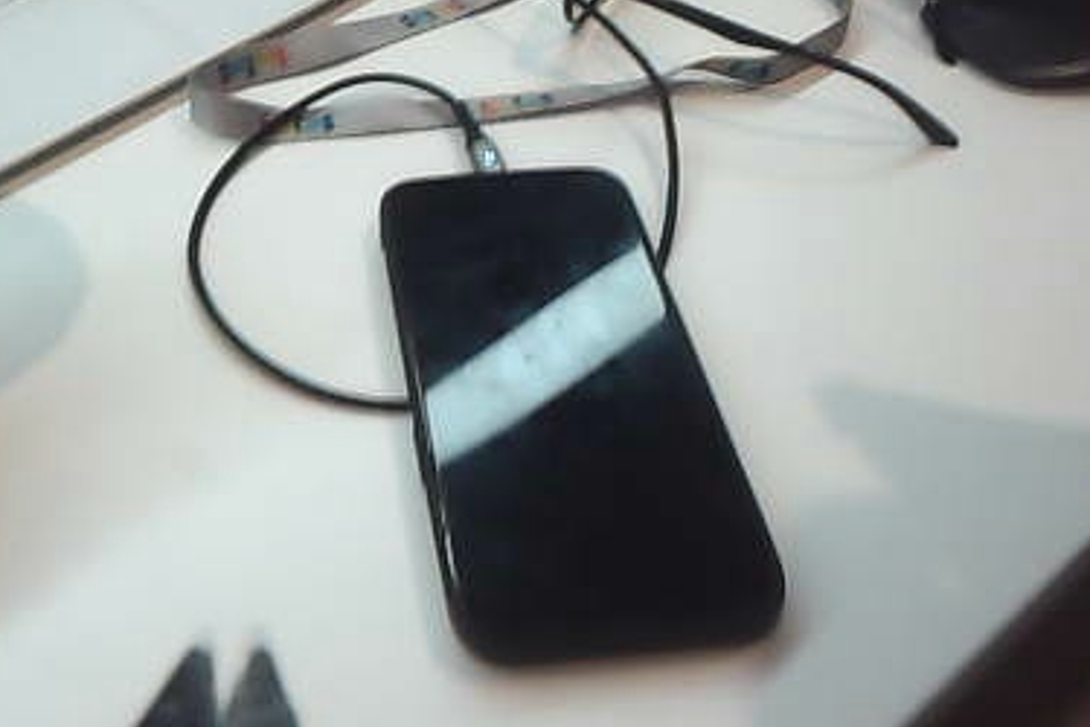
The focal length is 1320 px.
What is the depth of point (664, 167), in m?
0.446
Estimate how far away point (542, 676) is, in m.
0.305
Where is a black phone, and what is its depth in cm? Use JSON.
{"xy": [597, 516], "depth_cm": 32.6}
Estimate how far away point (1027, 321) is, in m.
0.392
